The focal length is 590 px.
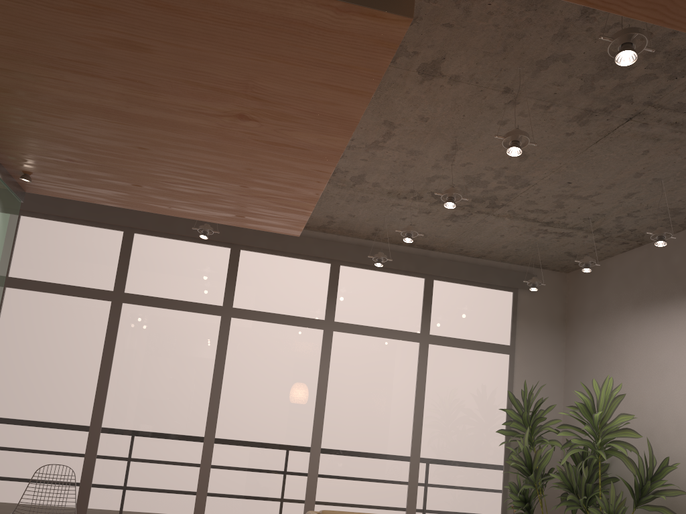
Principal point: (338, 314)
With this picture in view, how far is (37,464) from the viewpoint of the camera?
5.22 metres

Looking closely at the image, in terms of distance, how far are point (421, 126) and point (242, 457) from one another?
3462 millimetres

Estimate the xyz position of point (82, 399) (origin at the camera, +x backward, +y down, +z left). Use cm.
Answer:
(-538, 78, 233)

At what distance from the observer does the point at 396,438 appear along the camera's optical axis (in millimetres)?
5933

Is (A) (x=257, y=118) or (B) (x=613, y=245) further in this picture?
(B) (x=613, y=245)

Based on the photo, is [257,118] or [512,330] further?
[512,330]

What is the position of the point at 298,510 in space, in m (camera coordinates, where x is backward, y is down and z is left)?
(-5.63, 1.87, 0.38)

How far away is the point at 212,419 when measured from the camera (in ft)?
18.3

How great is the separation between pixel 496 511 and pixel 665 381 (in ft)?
6.98

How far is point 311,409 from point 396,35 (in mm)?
4485

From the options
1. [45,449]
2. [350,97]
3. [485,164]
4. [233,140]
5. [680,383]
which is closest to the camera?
[350,97]

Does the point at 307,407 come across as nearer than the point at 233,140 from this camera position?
No

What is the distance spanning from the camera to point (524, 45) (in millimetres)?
2863

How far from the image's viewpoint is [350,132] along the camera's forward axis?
2275mm

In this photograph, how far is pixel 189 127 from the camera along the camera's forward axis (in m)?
2.38

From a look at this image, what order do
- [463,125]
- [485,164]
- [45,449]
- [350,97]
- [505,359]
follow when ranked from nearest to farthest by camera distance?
[350,97] < [463,125] < [485,164] < [45,449] < [505,359]

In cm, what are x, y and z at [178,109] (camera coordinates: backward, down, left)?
(-224, -78, 61)

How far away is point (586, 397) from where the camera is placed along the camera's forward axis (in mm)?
4619

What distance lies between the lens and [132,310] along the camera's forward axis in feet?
18.3

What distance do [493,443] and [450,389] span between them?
715 mm

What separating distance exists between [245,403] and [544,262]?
3461mm

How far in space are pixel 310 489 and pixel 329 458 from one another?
34cm

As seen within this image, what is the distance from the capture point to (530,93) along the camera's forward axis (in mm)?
3253
